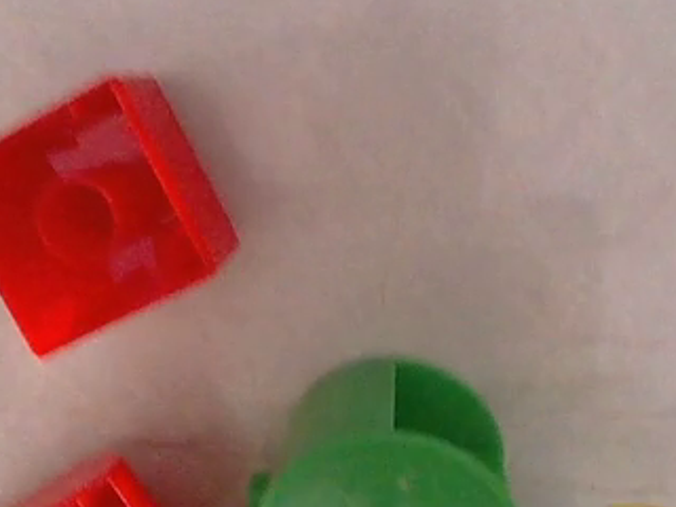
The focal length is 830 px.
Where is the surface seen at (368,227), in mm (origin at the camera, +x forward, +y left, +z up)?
(138, -5, 4)

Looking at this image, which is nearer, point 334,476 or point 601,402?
point 334,476

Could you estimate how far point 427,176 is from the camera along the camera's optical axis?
0.135m

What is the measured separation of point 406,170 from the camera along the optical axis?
135 millimetres

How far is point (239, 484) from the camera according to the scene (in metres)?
0.149

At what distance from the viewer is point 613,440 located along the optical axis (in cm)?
14.3

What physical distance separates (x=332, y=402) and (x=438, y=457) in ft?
0.079

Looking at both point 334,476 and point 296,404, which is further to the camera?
point 296,404

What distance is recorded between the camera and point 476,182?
0.135 m

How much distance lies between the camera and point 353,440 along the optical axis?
0.113 m

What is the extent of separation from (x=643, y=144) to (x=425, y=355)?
4.9cm

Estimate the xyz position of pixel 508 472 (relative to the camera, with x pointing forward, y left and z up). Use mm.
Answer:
(145, -29, -38)

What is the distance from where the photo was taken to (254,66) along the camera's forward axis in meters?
0.133

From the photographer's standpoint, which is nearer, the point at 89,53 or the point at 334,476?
the point at 334,476

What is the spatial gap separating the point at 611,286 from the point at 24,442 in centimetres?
10.7

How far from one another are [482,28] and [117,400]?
0.089 metres

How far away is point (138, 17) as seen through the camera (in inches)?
5.24

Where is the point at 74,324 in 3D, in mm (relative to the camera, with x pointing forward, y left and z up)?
(121, 39, -10)

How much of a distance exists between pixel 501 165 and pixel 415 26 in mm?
26

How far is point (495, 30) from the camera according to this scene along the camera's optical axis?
130mm

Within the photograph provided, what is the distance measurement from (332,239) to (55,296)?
0.045 metres
